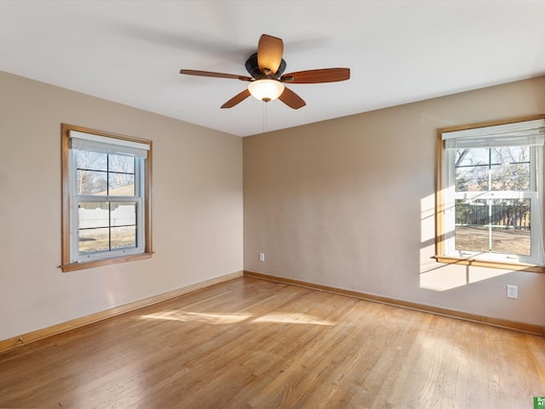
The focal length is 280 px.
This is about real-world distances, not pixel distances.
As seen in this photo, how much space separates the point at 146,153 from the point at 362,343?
3173mm

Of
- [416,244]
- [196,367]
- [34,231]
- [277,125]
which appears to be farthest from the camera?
[277,125]

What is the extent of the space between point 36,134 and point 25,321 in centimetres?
172

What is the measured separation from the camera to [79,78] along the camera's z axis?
2.57m

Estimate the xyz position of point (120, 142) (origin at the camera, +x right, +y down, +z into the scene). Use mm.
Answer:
(-1748, -715, 3211)

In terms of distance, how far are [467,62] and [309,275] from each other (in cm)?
305

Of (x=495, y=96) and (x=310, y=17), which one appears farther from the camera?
(x=495, y=96)

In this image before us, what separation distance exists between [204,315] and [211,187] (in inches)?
76.6

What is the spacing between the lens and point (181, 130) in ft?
12.8

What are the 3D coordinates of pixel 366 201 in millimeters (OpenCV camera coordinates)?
(1207, -38, 3598)

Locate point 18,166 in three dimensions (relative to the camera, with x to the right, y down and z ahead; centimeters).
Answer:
(-229, -35, 253)

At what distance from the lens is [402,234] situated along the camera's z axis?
3326 millimetres

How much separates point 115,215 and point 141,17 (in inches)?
89.9

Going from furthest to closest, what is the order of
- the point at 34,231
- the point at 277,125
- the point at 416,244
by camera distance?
the point at 277,125, the point at 416,244, the point at 34,231

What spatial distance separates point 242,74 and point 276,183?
2.14 metres

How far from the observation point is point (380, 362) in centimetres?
220

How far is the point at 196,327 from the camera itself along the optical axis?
284cm

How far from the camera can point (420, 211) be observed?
3201 mm

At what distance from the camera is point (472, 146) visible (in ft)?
9.38

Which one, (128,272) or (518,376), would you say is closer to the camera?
(518,376)

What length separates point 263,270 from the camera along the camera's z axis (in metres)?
4.62

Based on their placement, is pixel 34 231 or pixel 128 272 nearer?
pixel 34 231

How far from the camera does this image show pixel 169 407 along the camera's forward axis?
5.70 ft
